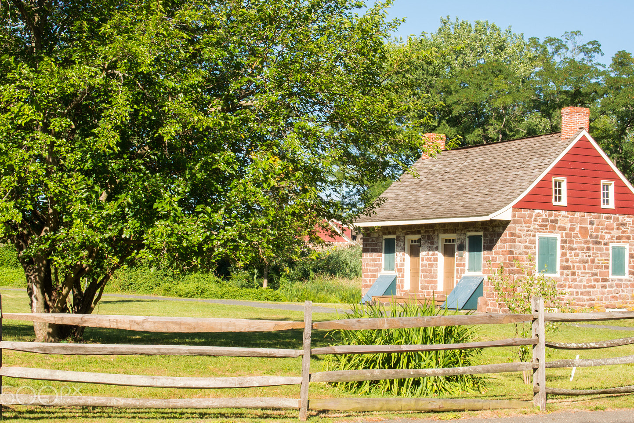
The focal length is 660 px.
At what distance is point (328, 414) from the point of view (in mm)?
7217

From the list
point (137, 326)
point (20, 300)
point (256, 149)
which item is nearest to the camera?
point (137, 326)

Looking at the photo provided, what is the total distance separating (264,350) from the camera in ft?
22.8

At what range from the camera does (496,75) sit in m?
39.7

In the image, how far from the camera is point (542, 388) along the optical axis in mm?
7677

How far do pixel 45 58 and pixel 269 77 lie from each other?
336 cm

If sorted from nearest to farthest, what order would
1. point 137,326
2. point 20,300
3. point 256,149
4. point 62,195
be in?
point 137,326 < point 62,195 < point 256,149 < point 20,300

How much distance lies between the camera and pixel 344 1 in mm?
12422

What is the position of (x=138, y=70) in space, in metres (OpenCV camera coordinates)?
(-2.54, -2.00, 9.40)

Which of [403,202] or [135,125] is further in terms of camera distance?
[403,202]

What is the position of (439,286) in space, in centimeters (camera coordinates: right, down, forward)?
(438, 270, 2348)

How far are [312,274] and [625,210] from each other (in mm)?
14381

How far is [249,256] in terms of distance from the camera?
977cm

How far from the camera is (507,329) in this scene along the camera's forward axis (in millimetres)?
16786

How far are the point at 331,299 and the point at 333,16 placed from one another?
17219 millimetres

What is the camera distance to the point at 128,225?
9233 millimetres

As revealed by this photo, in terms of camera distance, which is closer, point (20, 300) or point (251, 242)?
point (251, 242)

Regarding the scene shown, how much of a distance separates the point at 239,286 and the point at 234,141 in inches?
839

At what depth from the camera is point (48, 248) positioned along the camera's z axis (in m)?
10.5

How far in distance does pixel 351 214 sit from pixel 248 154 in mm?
2841

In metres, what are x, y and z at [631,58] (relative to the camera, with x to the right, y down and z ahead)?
(17.82, -8.67, 37.14)

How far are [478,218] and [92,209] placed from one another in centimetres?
1454
